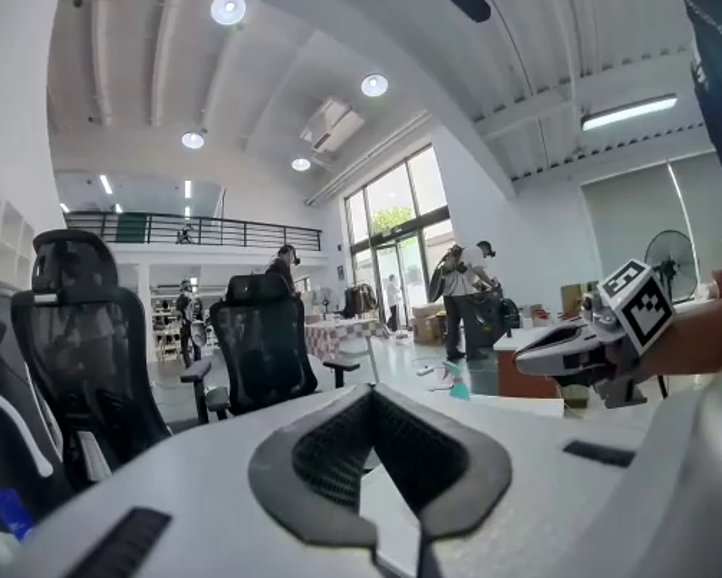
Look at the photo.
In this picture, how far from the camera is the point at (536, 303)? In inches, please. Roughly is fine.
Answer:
About 123 inches.
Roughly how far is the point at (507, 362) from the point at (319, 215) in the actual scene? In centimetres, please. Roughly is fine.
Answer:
Around 735 centimetres.
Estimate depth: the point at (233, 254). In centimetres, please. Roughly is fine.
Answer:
It's about 544 centimetres away.
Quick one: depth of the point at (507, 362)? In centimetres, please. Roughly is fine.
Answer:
Roughly 136 centimetres.
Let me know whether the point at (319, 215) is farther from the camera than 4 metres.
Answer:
yes
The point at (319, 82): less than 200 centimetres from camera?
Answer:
no
